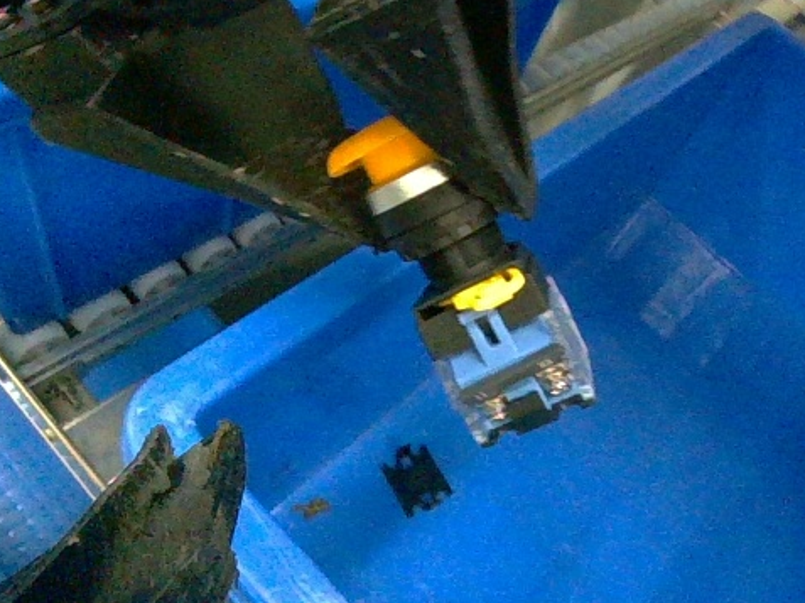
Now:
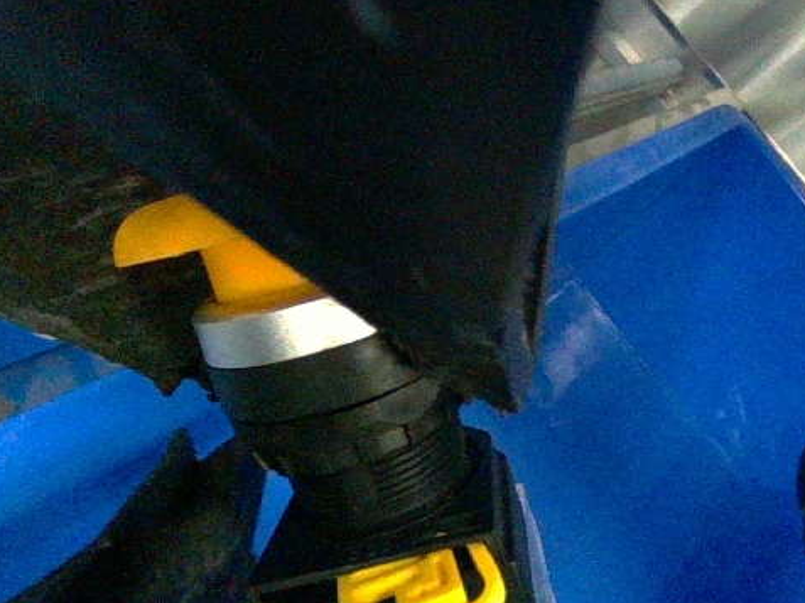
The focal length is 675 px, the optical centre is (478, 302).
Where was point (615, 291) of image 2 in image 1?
[687, 208]
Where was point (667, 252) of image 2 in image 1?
[727, 163]
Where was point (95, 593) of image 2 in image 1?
on the gripper
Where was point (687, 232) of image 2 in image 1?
[741, 140]
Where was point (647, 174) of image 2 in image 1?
[677, 97]
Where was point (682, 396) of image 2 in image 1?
[768, 289]
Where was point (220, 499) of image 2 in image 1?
on the gripper
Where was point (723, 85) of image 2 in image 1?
out of view
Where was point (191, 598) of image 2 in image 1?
on the gripper
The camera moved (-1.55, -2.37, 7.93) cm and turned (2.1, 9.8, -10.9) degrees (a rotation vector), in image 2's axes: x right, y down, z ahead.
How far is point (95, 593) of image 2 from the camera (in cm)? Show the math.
Match in image 1: it moves with the camera, so can't triangulate
Estimated depth ~ 6.8 cm
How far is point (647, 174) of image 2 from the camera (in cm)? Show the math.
Match in image 1: (677, 97)
Lens distortion: small
Without the rotation = (677, 97) rotated by (-2.1, -9.8, 10.9) degrees = (587, 159)
Disparity in x = 587 - 647 = -60 px
Pixels from centre = 587 - 478 = 109 px
Depth = (focal length * move right - pixels from centre * move ahead) / disparity = (675 * (-1.55) - 109 * 7.93) / (-60) = (-1046.25 - 864.37) / (-60) = -1910.62 / (-60) = 31.8 cm
